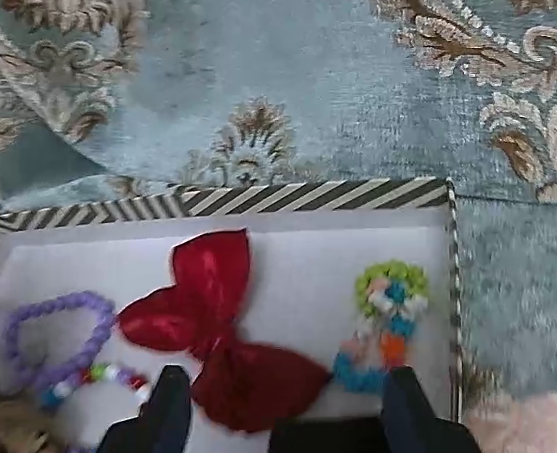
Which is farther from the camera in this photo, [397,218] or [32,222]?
[32,222]

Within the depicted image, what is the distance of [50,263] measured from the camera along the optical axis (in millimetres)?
326

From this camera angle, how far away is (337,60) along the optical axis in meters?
0.242

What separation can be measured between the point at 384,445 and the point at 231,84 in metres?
0.213

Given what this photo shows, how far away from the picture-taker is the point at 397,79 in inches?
9.07

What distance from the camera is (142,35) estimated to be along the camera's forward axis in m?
0.276

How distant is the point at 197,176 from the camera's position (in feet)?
1.023

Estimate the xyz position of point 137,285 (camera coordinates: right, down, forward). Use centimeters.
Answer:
(-8.5, 3.5, 28.8)

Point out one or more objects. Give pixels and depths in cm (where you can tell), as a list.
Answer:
- small colourful bead bracelet [383, 327]
- red bow [231, 327]: 23.3 cm

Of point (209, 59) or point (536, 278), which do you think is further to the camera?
point (209, 59)

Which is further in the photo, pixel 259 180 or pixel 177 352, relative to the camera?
pixel 259 180

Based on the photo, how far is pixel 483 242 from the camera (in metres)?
0.233

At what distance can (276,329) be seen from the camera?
0.792ft

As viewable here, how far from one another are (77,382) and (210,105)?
0.184 meters

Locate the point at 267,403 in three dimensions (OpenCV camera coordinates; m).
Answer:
(-0.005, 0.077, 0.207)

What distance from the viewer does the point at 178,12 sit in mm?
263

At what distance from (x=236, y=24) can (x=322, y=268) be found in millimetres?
142

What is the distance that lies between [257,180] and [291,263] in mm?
55
